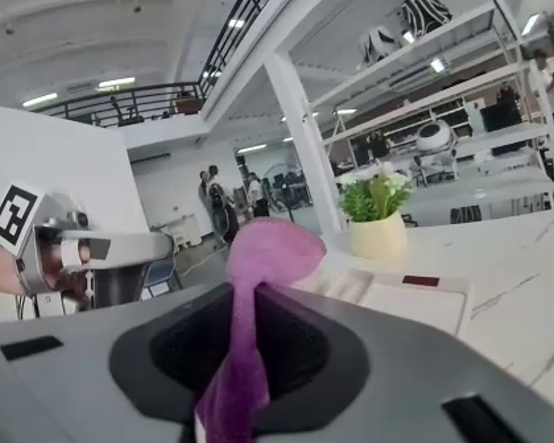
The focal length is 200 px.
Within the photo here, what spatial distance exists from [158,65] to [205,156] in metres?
4.228

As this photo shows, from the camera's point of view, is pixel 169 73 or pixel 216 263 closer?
pixel 216 263

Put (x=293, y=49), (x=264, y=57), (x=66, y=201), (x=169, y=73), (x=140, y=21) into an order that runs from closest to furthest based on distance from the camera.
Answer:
(x=66, y=201) < (x=264, y=57) < (x=293, y=49) < (x=140, y=21) < (x=169, y=73)

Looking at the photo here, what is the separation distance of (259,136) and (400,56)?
4.451 m

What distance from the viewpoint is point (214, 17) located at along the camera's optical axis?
11.959 feet

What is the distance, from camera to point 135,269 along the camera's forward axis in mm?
171

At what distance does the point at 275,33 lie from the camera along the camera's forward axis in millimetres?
1596

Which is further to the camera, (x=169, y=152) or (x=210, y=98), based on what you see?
(x=169, y=152)

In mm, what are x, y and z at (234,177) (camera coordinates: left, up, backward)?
(1190, 1224, -5353)

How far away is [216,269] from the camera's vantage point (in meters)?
2.898

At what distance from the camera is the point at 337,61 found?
2.759 meters

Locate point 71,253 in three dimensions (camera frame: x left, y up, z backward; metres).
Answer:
(0.180, -0.038, -0.125)

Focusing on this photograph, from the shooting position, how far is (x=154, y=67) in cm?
483.8

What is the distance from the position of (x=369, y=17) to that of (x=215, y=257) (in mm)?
4398

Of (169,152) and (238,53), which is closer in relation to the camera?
(238,53)

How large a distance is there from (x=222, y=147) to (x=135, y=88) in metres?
2.654

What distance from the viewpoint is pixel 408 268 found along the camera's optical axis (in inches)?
13.07

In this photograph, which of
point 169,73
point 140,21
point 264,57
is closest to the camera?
point 264,57

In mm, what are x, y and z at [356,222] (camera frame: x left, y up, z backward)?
(-175, -4, -434)

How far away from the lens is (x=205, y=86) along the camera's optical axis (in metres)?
3.704

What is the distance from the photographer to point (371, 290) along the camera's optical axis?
22.2 centimetres

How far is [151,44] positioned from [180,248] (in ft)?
20.244

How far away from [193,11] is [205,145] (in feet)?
10.912
